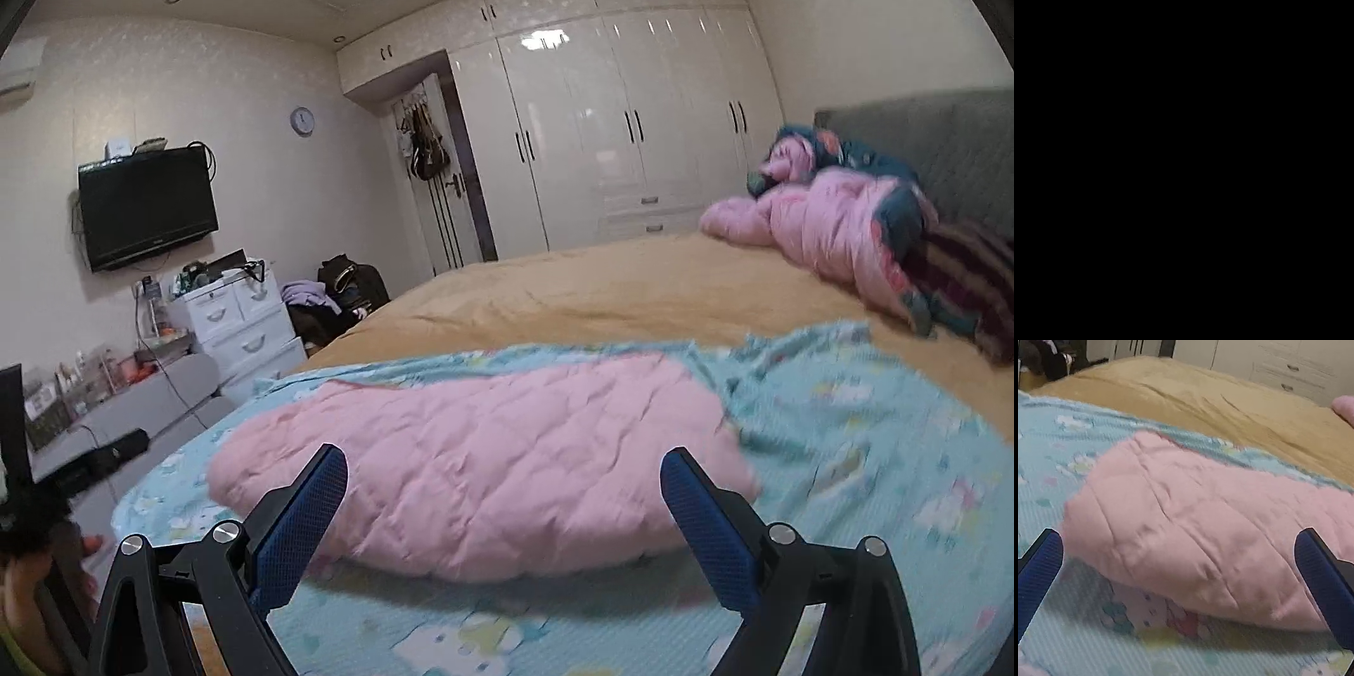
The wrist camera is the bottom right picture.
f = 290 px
the folded pink quilted garment at x=1224, y=525 → point x=1188, y=525 length: 4.1 cm
farther from viewpoint point x=1198, y=441 vs the folded pink quilted garment at x=1224, y=525: point x=1198, y=441
estimated depth of point x=1131, y=645: 27.9 cm
